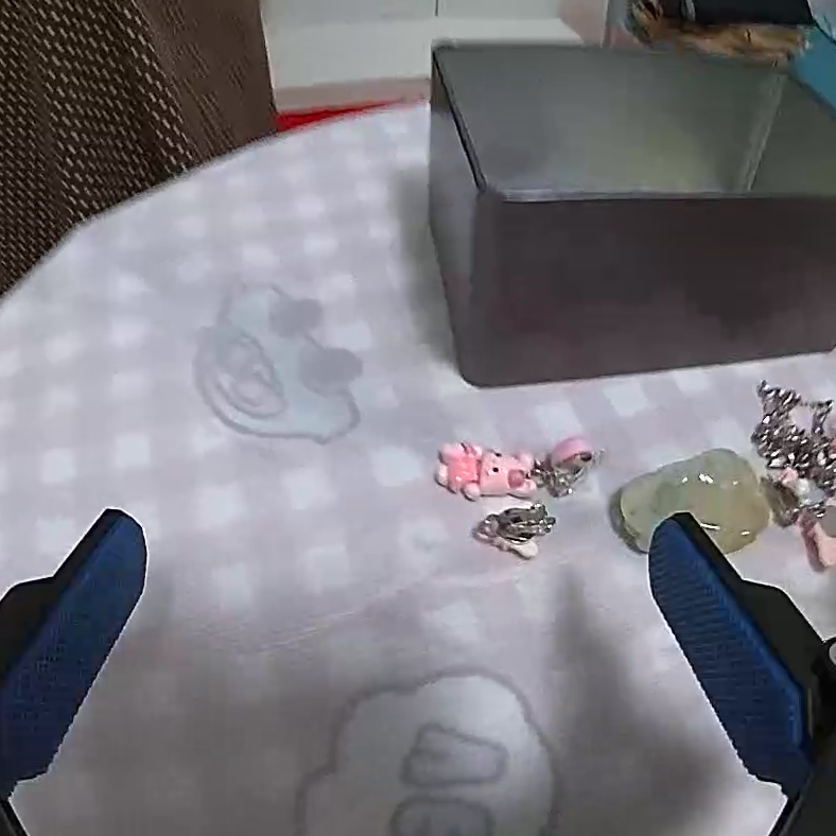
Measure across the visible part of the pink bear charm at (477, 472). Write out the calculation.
True size ≈ 2.5 cm
Opposite edges: (438, 466), (534, 481)
Size in pixels = sqrt((534 - 438)^2 + (481 - 466)^2) = 97 px
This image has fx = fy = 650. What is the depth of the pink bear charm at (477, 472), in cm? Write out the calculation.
Distance from the camera = focal length * true size / size in pixels = 650 * 2.5 / 97 = 16.8 cm
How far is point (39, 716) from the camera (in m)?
0.066
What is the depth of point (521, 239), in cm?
14.9
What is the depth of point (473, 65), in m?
0.205
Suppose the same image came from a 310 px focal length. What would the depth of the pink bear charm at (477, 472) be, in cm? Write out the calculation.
Distance from the camera = focal length * true size / size in pixels = 310 * 2.5 / 97 = 8.0 cm
